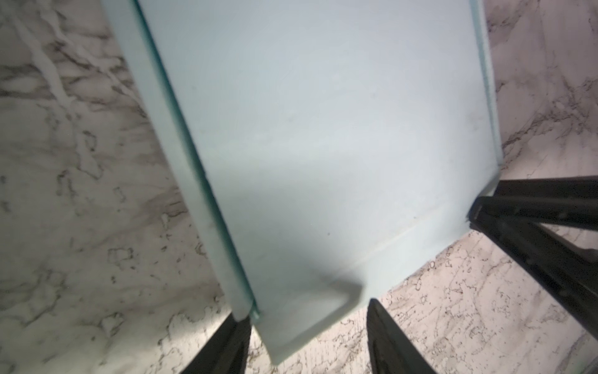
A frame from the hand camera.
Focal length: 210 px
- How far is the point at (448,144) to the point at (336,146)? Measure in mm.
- 63 mm.
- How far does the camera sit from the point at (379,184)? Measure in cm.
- 8.7 cm.
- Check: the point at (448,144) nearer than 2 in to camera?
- No.
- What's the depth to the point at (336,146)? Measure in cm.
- 7.9 cm.
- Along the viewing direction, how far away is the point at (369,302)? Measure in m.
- 0.089 m.
